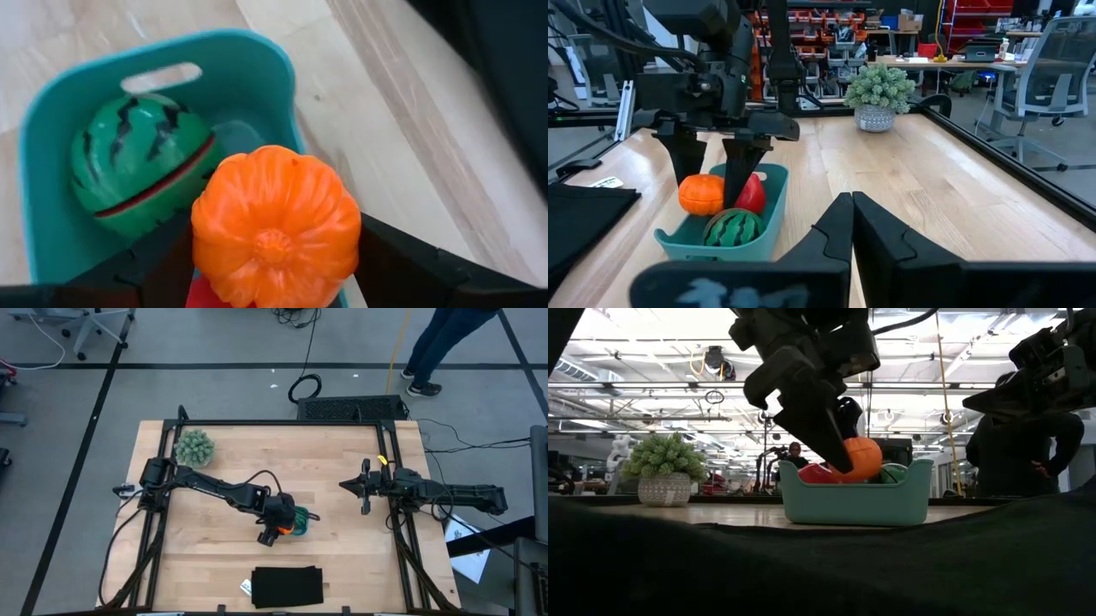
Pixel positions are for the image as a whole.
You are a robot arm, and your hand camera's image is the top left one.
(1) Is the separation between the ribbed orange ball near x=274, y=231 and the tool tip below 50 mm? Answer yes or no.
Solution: Yes
